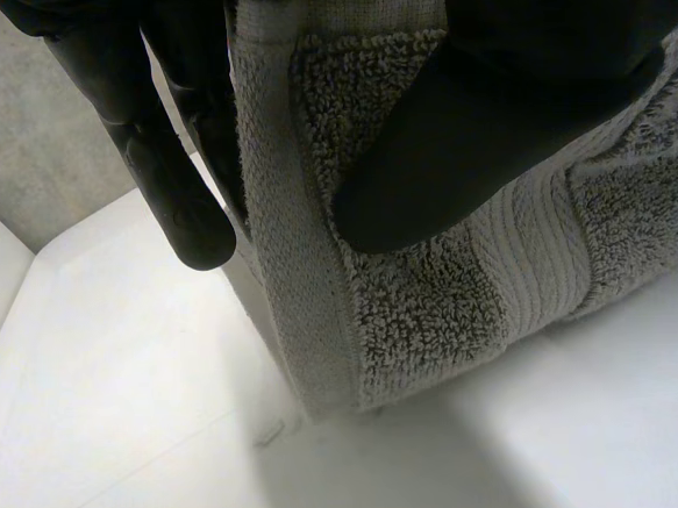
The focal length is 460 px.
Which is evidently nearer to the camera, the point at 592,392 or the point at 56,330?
the point at 592,392

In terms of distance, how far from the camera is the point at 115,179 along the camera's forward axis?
67.3 cm

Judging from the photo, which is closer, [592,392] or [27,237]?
[592,392]

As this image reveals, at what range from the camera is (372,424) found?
0.20m

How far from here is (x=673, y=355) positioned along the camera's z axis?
0.556 ft

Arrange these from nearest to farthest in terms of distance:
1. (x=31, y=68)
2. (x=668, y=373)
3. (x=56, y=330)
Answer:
(x=668, y=373)
(x=56, y=330)
(x=31, y=68)

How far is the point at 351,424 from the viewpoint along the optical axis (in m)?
0.20

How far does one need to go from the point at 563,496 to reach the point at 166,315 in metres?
0.29

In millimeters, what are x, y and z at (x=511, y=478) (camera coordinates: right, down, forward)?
(60, 78, 158)

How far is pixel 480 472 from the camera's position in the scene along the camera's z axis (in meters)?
0.16

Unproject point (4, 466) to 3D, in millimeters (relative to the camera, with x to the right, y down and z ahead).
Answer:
(-217, 138, 286)

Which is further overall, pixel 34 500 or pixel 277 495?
pixel 34 500

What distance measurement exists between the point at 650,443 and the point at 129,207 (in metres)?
0.62

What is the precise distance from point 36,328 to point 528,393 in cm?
46.0

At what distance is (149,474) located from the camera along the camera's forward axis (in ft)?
0.74

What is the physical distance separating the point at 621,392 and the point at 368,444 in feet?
0.32

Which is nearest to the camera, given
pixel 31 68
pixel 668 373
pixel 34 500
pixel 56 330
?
pixel 668 373

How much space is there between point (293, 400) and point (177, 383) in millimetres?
91

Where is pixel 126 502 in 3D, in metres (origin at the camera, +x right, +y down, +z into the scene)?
(-0.104, 0.121, 0.216)

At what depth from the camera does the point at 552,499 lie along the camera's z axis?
0.15 metres

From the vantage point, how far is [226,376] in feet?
0.85

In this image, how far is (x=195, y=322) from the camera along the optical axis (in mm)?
320

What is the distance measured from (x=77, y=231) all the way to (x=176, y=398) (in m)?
0.48
